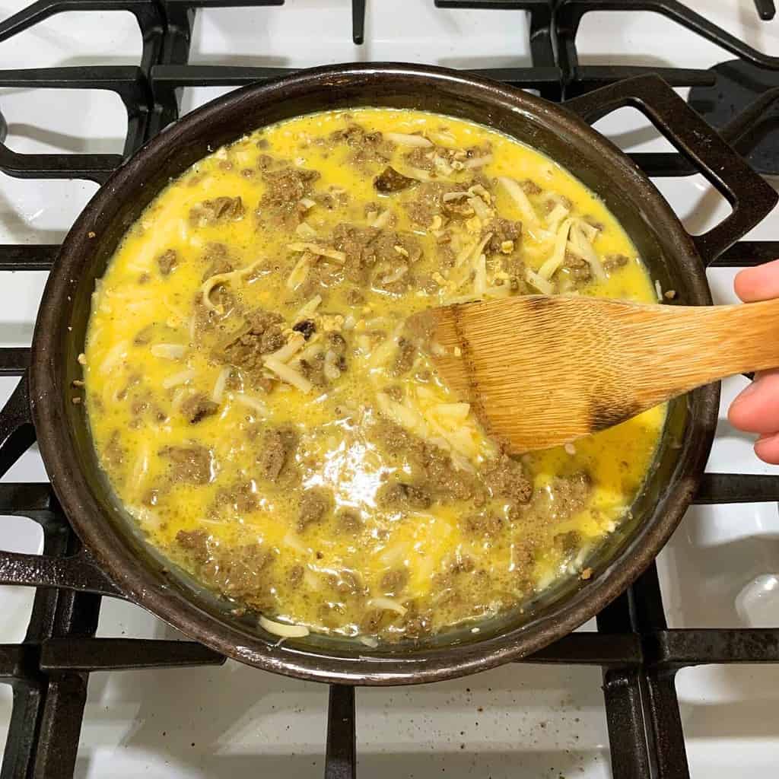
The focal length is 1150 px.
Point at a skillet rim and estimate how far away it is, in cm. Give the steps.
Pixel: (319, 661)
Edge pixels: (34, 404), (716, 414)
Span in pixels = √((716 − 34)² + (414 − 404)²) = 682 px
Physical span ≈ 26.0 cm
Distance from the camera = focal length × physical span ÷ span in pixels = 1150 × 26.0 ÷ 682 = 43.8 cm
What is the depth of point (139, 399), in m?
0.482
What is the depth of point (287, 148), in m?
0.535
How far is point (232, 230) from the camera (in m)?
0.514
